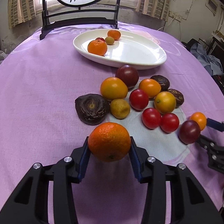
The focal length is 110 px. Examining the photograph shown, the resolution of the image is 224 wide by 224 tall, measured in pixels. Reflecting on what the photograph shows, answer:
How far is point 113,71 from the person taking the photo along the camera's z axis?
0.207 metres

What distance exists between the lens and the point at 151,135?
14.4 centimetres

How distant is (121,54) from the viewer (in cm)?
24.4

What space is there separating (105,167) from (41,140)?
0.094 metres

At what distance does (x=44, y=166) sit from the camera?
0.218 ft

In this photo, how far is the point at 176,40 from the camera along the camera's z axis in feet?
1.502

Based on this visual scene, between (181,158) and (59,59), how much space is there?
32.3cm

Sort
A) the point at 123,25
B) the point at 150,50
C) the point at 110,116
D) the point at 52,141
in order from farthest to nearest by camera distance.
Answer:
the point at 123,25 → the point at 150,50 → the point at 110,116 → the point at 52,141

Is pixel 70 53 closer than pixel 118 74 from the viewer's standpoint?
No

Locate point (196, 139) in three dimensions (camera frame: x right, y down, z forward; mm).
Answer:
(132, 43, 123)

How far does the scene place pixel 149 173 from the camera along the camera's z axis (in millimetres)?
65

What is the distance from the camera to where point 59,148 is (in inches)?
4.68

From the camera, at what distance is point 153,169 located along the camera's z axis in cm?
6.5

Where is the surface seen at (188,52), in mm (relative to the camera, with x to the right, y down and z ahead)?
(409, -319, 391)

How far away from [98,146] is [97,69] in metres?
0.163

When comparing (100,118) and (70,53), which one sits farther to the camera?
(70,53)

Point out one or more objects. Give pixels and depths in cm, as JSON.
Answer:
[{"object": "white oval ceramic plate", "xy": [145, 57], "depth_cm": 25.3}]

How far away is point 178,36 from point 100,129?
4.890ft
